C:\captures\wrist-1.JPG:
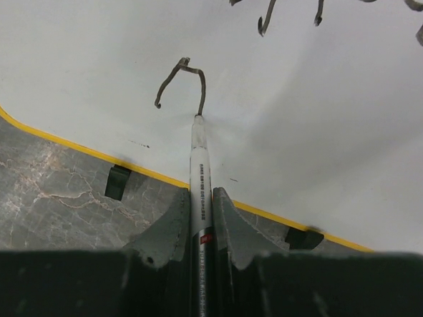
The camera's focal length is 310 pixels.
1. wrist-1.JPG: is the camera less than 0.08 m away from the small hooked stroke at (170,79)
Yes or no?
No
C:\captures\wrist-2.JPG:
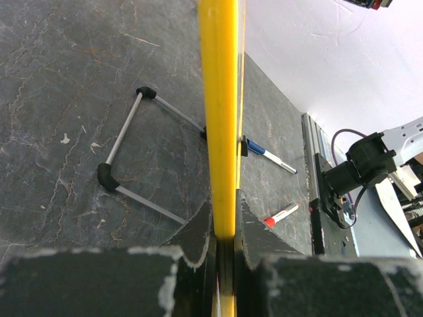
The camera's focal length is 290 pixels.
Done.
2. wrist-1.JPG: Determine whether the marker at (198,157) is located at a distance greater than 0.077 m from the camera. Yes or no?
Yes
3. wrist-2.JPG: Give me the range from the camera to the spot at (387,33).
Around 0.691 m
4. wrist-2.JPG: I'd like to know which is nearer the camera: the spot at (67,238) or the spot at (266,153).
The spot at (67,238)
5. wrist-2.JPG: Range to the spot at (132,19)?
Around 0.432 m
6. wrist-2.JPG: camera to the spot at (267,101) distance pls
Around 0.663 m
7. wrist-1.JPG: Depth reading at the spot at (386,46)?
Around 0.129 m
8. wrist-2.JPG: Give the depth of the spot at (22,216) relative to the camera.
Around 0.193 m
